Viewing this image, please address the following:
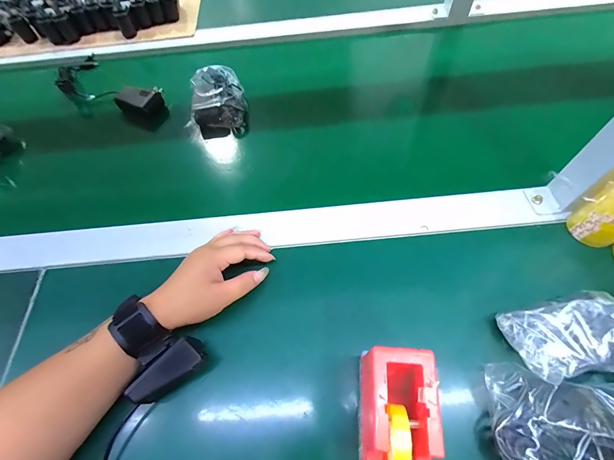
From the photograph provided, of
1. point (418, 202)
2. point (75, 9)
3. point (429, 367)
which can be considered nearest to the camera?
point (429, 367)

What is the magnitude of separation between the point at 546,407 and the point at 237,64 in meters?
0.678

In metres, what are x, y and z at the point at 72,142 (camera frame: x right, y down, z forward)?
(-0.442, -0.165, 0.589)

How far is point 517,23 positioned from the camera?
0.586 m

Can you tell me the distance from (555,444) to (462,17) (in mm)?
674

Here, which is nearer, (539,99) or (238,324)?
(238,324)

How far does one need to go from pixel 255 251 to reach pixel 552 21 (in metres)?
0.681

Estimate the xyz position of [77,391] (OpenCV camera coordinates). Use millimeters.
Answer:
(-197, 139, 269)

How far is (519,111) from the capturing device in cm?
65.9

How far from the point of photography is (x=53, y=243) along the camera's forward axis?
1.354ft

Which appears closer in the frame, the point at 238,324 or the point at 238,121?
the point at 238,324

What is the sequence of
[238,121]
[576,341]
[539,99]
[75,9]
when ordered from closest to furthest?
1. [576,341]
2. [238,121]
3. [75,9]
4. [539,99]

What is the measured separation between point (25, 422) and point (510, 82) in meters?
0.881

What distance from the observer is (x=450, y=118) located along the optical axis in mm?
705

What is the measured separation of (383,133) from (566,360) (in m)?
0.521

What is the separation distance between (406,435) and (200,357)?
182 mm

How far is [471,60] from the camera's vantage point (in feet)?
2.091

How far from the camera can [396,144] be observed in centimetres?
72.0

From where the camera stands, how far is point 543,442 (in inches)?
9.55

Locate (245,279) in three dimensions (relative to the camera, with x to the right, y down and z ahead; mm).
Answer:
(-64, 51, 324)

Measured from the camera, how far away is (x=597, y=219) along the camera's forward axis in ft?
1.076

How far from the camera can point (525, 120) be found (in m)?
0.661

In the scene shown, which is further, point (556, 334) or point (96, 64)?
point (96, 64)
